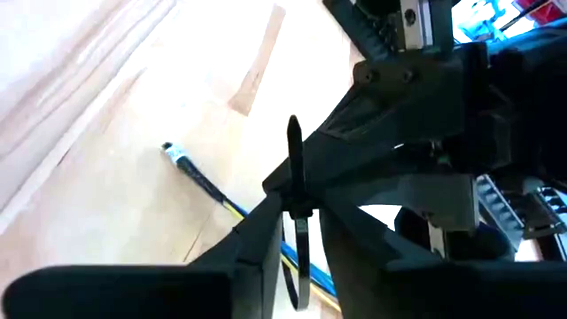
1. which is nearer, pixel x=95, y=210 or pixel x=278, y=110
pixel x=95, y=210
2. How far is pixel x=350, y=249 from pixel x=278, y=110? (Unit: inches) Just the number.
7.6
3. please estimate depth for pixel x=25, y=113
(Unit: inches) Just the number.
6.3
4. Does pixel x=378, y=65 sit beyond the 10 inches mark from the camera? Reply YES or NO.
NO
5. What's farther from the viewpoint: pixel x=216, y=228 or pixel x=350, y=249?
pixel x=216, y=228
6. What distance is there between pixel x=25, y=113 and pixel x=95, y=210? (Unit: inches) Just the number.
2.7
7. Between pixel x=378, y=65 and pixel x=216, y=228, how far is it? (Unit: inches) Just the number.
5.2
